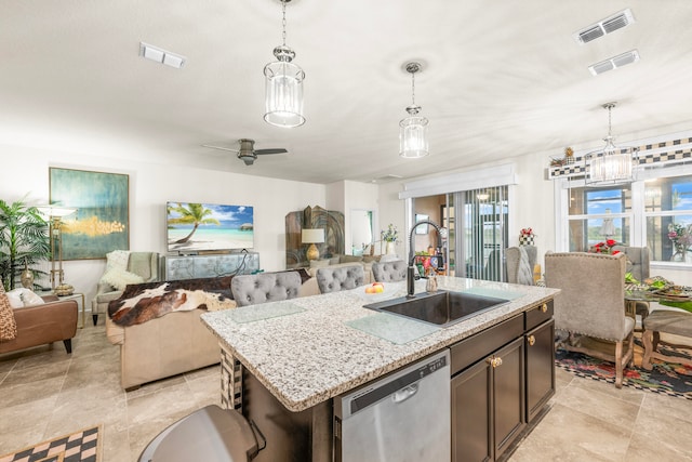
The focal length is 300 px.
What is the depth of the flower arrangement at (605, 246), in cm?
292.7
